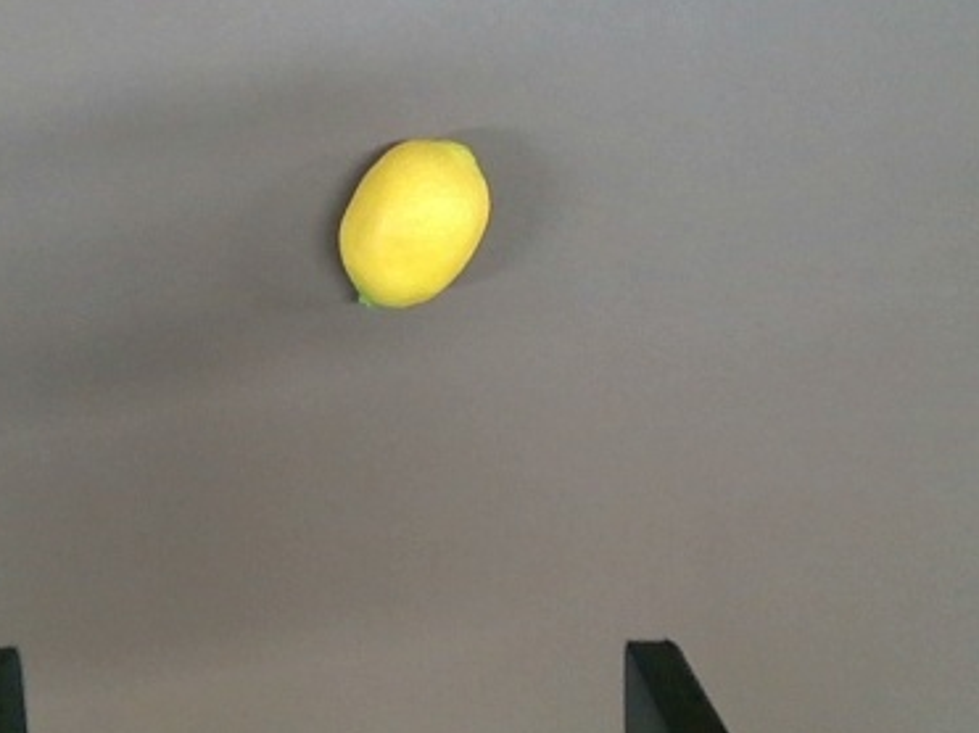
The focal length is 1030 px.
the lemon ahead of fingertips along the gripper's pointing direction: 31.3cm.
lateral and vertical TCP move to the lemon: Right 2.3cm, up 5.3cm.
